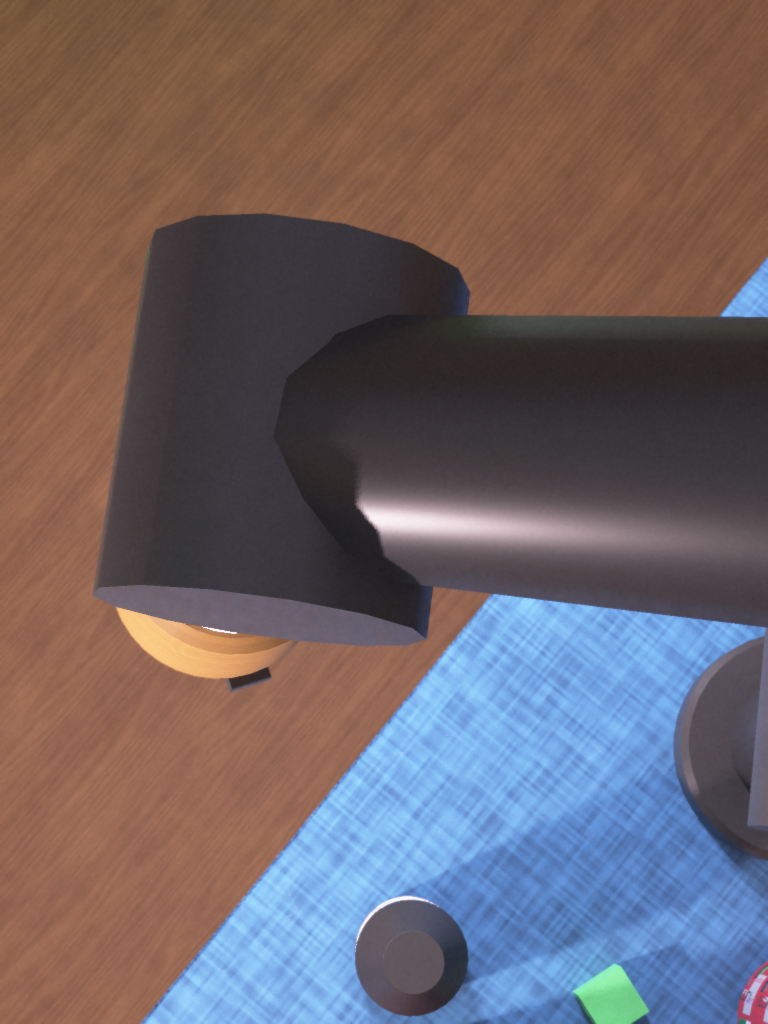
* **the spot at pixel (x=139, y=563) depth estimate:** 52.8 cm.
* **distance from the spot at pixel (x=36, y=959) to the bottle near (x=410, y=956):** 117.0 cm.
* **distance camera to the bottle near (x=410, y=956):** 93.2 cm.
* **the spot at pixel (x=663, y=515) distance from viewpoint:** 44.6 cm.
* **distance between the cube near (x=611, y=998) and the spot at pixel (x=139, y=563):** 62.1 cm.
